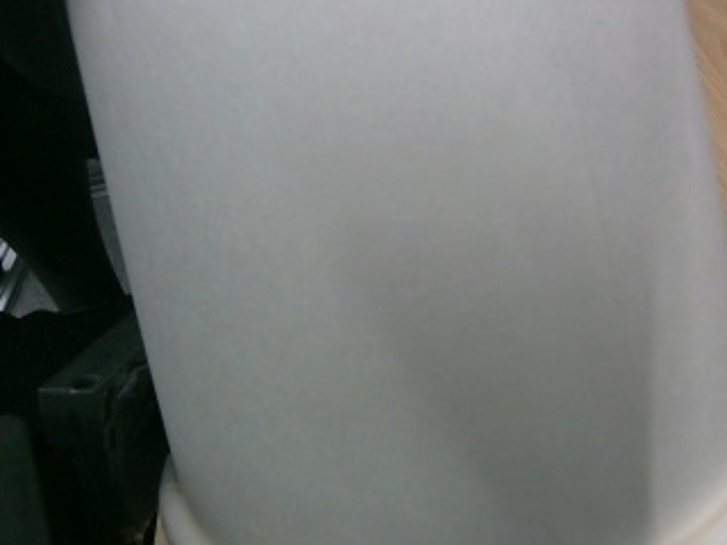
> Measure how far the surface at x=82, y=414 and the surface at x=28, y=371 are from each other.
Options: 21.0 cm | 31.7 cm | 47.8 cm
21.0 cm
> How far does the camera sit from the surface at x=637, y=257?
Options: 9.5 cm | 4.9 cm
4.9 cm
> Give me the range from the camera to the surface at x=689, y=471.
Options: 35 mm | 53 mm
53 mm
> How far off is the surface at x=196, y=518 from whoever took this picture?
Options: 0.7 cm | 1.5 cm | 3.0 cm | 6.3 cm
6.3 cm
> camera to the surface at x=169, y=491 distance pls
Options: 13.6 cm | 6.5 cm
6.5 cm
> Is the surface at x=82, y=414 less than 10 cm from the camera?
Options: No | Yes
Yes
